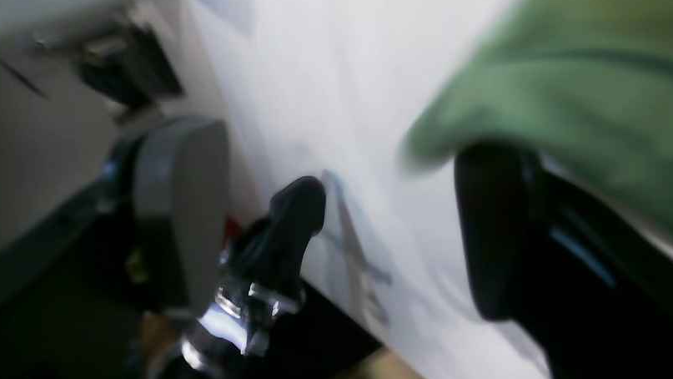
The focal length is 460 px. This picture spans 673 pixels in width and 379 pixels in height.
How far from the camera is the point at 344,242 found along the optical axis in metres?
0.38

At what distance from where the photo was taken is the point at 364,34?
21.1cm

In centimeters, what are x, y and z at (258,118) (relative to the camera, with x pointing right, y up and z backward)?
(-7.4, 6.7, -43.0)

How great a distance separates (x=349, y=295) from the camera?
0.45m

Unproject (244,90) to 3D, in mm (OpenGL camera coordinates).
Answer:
(-86, 92, -428)

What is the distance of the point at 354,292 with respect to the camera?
0.43 meters

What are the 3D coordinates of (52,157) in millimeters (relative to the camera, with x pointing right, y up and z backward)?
(-629, 71, -1011)

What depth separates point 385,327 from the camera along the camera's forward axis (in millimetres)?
396

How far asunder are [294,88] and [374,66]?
11.3cm

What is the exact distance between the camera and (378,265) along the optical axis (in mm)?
340

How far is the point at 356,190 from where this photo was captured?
307mm

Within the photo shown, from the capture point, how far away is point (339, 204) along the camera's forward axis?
351mm

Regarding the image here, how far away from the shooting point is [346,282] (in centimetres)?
44.1
